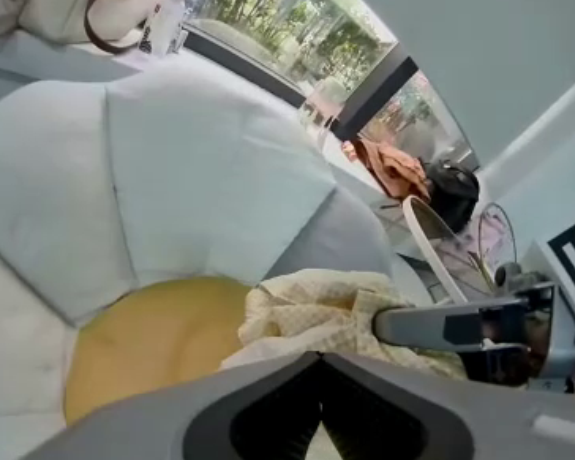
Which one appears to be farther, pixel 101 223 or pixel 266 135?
pixel 266 135

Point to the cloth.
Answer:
[304, 310]

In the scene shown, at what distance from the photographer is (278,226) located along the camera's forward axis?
490 mm

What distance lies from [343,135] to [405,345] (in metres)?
0.90

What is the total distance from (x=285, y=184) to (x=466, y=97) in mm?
932

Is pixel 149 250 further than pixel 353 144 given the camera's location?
No

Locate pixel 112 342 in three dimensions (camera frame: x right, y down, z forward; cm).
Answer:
(-24.9, 15.4, 28.3)

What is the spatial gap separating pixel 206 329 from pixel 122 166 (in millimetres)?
290

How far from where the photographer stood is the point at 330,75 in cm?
93.7

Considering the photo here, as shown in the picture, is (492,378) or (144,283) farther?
(144,283)

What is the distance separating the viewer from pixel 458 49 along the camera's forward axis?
1.992 feet

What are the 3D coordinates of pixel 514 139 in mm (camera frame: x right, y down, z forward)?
(1325, -556, 1004)

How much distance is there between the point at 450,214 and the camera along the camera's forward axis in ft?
3.44

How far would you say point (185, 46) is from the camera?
23.78 inches

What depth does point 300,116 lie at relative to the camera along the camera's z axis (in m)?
0.63

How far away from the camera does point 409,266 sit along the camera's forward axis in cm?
109.7

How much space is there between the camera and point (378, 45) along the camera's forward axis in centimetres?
79.6

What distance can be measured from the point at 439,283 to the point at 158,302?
1.16 m
